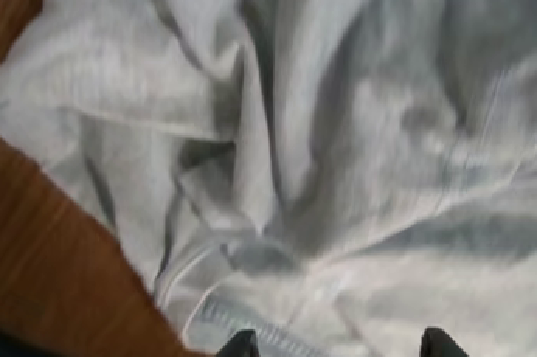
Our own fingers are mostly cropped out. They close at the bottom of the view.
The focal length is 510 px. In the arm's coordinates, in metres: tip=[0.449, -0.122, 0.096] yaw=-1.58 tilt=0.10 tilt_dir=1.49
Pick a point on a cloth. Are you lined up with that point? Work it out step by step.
Cloth: pixel (402, 115)
Spot straight below the gripper: (362, 204)
Offset right in the picture ≈ 0.011 m
Offset up in the picture ≈ 0.025 m
Picture right, in the arm's axes = (cos(yaw), sin(yaw)) = (cos(-1.58), sin(-1.58)) = (-0.009, -1.000)
Picture up, in the arm's axes = (-sin(yaw), cos(yaw)) = (1.000, -0.009)
Move = offset right · picture right + offset up · picture up = 0.011 · (-0.009, -1.000) + 0.025 · (1.000, -0.009) = (0.025, -0.011) m
Goal = tip + move = (0.449, -0.122) + (0.025, -0.011) = (0.474, -0.133) m
Distance to move = √(0.025² + (-0.011)²) = 0.027 m
Lined up (within 0.02 m)? 0.027 ≥ 0.02, so no
